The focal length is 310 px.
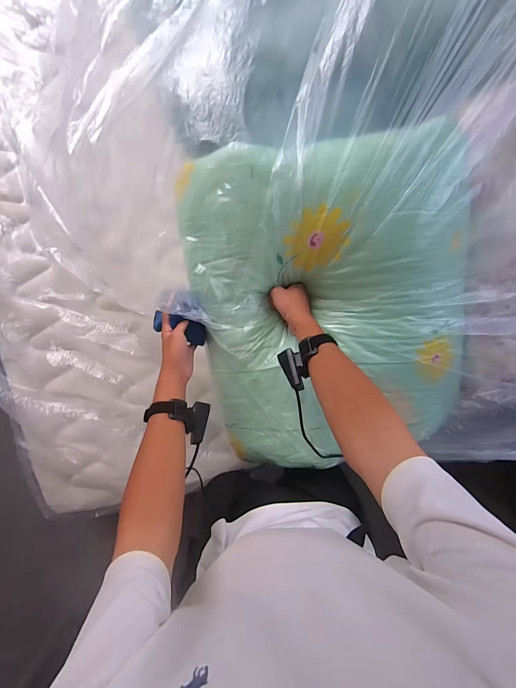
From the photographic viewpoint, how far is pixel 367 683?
20.2cm

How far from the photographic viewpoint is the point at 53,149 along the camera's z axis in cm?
66.0

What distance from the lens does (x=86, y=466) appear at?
0.891m

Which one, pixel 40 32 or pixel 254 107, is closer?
pixel 254 107

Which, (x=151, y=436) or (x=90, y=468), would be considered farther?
(x=90, y=468)

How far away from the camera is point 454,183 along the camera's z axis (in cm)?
54.7

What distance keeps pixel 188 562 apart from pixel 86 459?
18.24 inches

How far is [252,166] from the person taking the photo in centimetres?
50.7

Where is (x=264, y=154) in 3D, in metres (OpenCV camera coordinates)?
(0.012, -0.316, 0.513)

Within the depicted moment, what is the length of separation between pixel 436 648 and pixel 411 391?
50.1 centimetres

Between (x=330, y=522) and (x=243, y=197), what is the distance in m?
0.567

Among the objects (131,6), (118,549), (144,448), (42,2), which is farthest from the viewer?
(42,2)

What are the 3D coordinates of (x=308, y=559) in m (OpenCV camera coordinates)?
(0.056, 0.242, 0.345)

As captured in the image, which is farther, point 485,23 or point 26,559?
point 26,559

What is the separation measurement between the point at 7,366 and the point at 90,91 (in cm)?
75.7

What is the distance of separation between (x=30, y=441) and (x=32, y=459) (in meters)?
0.069

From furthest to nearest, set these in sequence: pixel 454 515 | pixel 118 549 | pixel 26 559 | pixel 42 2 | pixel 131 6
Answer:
pixel 26 559
pixel 42 2
pixel 131 6
pixel 118 549
pixel 454 515

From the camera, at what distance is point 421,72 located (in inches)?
18.58

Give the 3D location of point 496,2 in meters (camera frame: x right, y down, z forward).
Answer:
(0.377, -0.540, 0.486)

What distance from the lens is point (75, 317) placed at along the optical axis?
2.782 feet

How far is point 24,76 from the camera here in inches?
32.10

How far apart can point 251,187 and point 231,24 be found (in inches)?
10.58

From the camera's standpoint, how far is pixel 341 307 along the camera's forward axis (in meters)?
0.612
